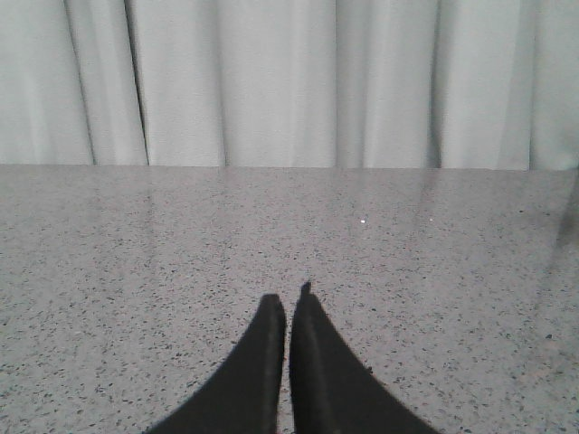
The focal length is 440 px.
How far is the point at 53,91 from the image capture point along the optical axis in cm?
57.7

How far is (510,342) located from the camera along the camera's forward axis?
0.899 feet

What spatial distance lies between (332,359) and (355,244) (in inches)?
12.71

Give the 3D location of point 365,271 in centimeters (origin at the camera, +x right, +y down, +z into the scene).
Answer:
(6.0, 5.7, 35.2)

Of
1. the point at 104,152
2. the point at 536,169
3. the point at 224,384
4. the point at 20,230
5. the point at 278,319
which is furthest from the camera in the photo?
the point at 536,169

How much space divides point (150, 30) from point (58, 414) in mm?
468

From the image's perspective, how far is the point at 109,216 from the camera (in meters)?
0.45

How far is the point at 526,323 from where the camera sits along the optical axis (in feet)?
0.96

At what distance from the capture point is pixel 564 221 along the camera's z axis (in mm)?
465

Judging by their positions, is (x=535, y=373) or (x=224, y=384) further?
(x=535, y=373)

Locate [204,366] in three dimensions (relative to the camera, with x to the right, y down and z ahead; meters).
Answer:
(-0.047, 0.093, 0.249)

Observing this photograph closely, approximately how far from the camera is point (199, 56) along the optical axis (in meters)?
0.58

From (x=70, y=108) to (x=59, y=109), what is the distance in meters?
0.01

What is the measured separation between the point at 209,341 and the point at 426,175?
0.43 metres

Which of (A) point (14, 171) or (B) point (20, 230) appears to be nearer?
(B) point (20, 230)

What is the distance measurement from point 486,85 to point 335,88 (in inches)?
8.01

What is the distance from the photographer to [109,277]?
34.1 cm

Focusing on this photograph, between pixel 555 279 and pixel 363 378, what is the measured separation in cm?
33.4

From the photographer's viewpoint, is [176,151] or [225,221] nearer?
[225,221]

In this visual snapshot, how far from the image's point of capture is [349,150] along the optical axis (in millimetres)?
653

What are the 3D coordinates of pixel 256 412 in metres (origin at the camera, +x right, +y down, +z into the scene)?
(-0.005, 0.031, 0.065)

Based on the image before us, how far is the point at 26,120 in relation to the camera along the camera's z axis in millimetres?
591

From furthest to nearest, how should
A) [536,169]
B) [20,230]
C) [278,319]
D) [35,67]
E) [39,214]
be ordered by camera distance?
[536,169] > [35,67] > [39,214] > [20,230] > [278,319]
